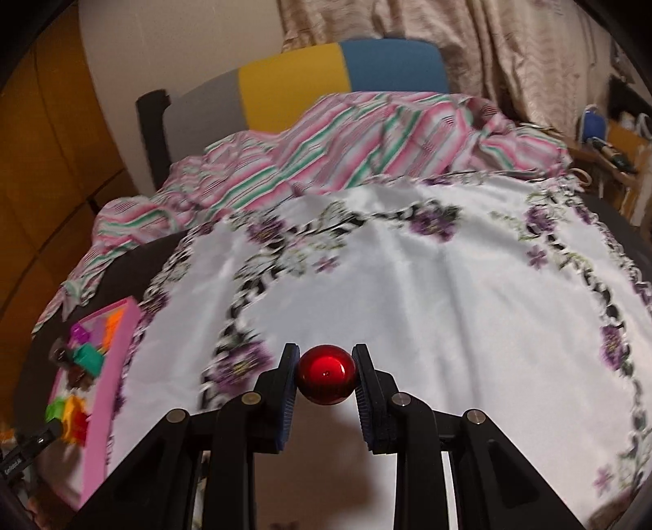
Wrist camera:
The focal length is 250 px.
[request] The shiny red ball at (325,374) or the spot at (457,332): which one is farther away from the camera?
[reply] The spot at (457,332)
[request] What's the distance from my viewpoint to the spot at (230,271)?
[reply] 30.2 cm
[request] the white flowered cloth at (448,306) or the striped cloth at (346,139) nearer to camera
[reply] The white flowered cloth
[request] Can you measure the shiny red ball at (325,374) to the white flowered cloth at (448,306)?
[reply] 16.5 cm
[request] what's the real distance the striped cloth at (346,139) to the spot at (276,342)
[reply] 49.8 cm
